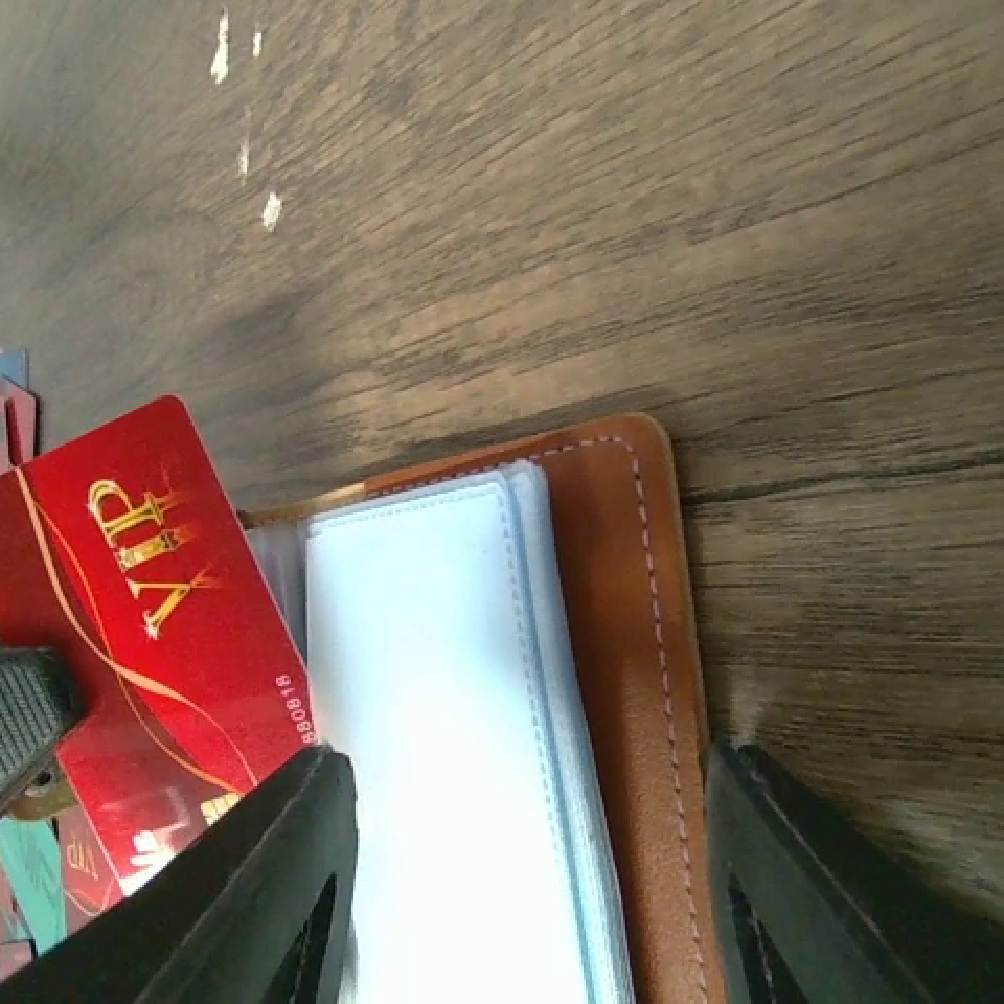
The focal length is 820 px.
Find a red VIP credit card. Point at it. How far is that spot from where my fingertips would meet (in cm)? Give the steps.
Where the fingertips would meet: at (530, 796), depth ≈ 9.5 cm
Red VIP credit card: at (124, 607), depth ≈ 14.8 cm
Forward = object depth - fingertip depth = 14.8 - 9.5 = 5.3 cm
Right of the fingertips ≈ -7.3 cm
Down from the fingertips ≈ -1.5 cm
Straight-line distance = sqrt(forward^2 + right^2 + down^2) = sqrt(5.3^2 + (-7.3)^2 + (-1.5)^2) = 9.1 cm
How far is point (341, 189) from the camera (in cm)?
15.1
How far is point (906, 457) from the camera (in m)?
0.082
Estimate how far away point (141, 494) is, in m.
0.146
